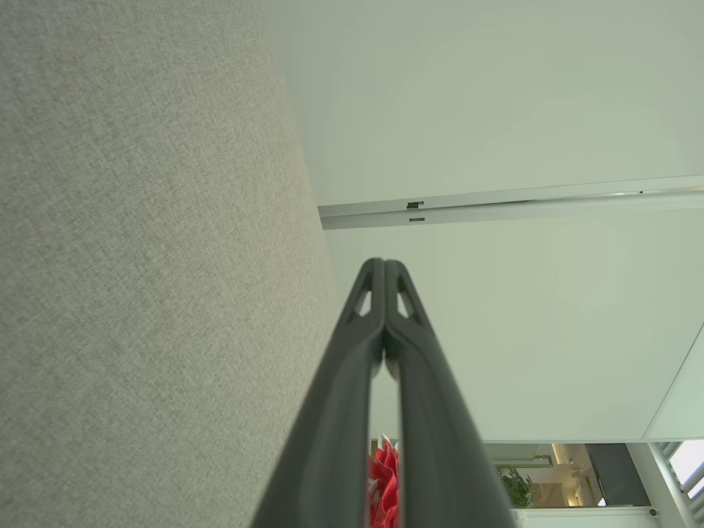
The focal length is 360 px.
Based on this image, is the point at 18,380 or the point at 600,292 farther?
the point at 600,292

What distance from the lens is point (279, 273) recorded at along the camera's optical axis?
313 millimetres

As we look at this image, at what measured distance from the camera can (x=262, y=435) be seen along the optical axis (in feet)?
0.907

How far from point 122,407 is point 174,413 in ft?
0.115

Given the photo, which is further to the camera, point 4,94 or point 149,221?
point 149,221

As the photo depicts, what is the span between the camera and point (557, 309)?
2.902ft

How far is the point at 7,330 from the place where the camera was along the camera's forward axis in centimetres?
11.8

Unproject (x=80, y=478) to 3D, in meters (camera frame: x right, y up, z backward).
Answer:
(-0.108, -0.085, -0.143)

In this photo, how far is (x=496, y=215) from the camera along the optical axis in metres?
0.745

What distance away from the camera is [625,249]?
2.461ft

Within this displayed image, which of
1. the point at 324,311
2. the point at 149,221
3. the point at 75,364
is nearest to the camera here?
the point at 75,364

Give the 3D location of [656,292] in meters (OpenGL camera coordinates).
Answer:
(0.737, -0.071, -0.813)

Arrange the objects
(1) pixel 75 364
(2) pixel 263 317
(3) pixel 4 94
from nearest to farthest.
(3) pixel 4 94 < (1) pixel 75 364 < (2) pixel 263 317

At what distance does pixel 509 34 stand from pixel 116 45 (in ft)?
2.026

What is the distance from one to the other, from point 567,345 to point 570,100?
0.661m

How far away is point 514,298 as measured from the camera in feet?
2.882

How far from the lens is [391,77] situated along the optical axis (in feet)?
1.987

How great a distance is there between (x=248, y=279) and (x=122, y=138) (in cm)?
12.5

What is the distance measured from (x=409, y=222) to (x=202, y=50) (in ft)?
2.006

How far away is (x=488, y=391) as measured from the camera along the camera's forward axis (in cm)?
110.6

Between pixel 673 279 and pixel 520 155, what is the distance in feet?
1.686

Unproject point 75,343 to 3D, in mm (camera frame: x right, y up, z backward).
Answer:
(-108, -31, -141)

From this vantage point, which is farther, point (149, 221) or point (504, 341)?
point (504, 341)
